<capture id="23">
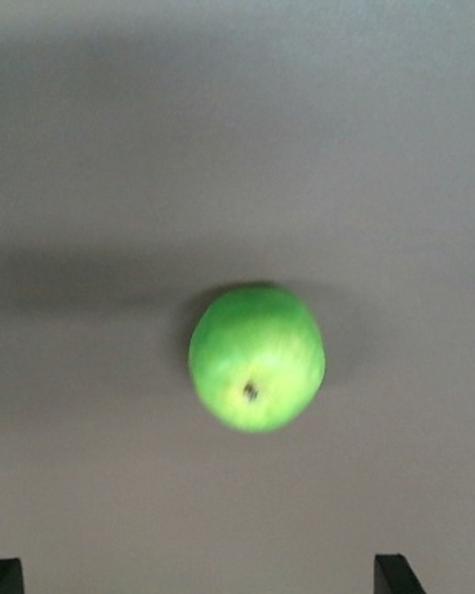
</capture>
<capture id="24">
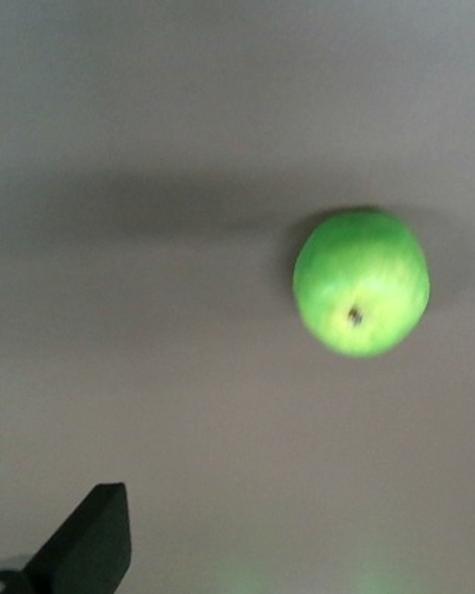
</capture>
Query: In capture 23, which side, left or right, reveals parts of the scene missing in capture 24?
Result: right
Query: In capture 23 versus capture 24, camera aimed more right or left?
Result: right
